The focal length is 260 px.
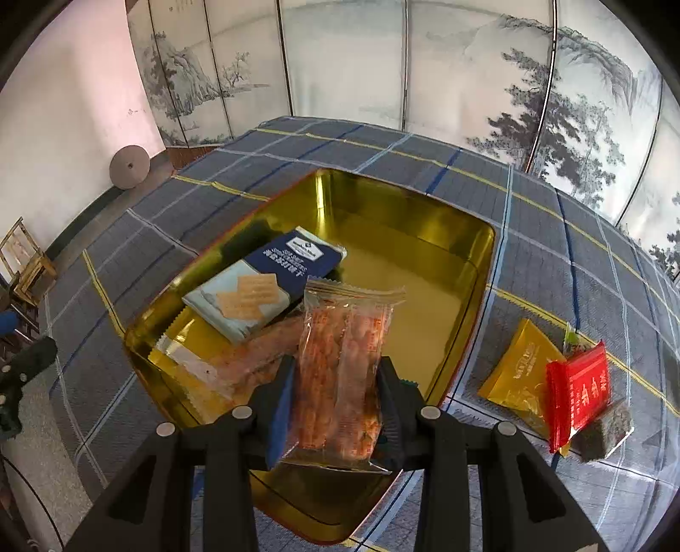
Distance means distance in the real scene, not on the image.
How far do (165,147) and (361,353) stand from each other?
238.1 centimetres

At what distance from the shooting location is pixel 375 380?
10.4cm

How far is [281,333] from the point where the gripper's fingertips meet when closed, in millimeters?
41

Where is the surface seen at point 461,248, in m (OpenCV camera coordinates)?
(0.112, -0.040, 0.211)

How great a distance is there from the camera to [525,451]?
0.163ft

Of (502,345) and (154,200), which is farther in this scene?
(154,200)

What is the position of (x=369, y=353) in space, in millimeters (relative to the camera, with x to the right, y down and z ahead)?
(15, 26, 111)

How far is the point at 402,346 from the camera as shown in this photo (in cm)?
17.5

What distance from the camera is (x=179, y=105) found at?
1.157 m

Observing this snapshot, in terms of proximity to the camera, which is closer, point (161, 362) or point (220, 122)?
point (161, 362)

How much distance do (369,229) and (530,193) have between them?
0.995 feet

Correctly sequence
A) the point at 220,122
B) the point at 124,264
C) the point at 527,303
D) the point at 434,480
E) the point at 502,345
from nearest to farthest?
the point at 434,480 < the point at 502,345 < the point at 527,303 < the point at 124,264 < the point at 220,122

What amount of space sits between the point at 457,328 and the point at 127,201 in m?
2.745

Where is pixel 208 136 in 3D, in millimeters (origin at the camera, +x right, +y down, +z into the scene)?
(-803, -998, 1302)

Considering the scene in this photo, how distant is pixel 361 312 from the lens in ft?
0.406

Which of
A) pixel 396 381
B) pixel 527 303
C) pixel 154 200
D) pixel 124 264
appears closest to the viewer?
pixel 396 381

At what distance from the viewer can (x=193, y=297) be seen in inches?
6.29

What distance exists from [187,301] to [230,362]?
0.063 m

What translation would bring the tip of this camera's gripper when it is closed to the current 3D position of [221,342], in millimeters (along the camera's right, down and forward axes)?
(-74, -5, 26)

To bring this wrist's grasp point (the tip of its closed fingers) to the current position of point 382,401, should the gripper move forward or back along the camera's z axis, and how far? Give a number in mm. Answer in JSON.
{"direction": "back", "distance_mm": 35}

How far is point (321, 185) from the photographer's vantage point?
24.4 centimetres

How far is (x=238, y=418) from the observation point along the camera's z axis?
0.071 meters

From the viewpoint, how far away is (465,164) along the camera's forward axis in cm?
35.3

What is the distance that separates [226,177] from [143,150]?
8.784 ft

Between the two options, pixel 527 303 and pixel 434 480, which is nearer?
pixel 434 480

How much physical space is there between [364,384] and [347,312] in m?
0.036

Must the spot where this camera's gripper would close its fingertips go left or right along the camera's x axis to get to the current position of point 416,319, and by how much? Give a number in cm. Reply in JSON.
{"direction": "right", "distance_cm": 6.0}
